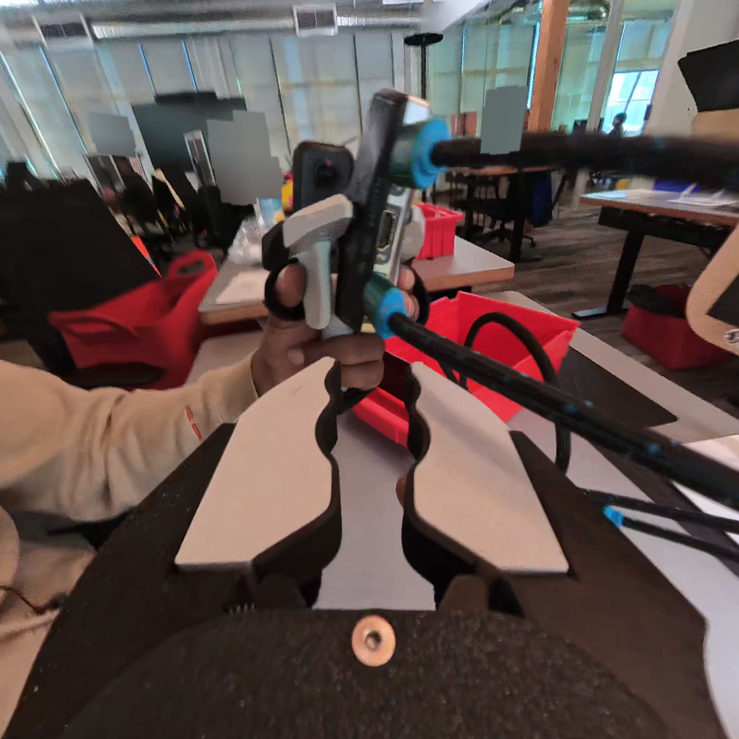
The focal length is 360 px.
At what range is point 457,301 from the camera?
0.643 metres

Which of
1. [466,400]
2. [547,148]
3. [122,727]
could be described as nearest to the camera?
[122,727]

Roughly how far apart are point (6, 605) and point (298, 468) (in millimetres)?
422

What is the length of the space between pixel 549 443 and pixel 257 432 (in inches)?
17.69

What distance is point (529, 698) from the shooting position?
0.042 m

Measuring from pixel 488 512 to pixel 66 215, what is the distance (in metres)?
1.356

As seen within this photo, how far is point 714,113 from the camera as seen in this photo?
1527 mm

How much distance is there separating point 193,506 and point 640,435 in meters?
0.086

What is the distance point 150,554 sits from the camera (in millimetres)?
62

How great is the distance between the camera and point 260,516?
0.227ft

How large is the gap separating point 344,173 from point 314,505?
0.877ft

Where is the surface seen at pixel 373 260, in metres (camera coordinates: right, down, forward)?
(0.002, -0.044, 0.151)

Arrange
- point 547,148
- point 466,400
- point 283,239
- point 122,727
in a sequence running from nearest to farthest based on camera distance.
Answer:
point 122,727 < point 547,148 < point 466,400 < point 283,239

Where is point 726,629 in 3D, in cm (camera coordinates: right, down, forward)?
(27.3, 20.0, 26.2)

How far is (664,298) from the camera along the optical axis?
5.846ft

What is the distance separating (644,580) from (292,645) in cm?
5.8

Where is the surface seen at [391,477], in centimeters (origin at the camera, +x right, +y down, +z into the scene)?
(2.7, 13.1, 42.6)

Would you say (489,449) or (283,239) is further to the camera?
(283,239)

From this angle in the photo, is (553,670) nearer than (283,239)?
Yes

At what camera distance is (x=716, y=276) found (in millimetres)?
360

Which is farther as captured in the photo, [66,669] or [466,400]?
[466,400]

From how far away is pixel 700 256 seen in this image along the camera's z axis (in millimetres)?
3247

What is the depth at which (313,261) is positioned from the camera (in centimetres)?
18.7
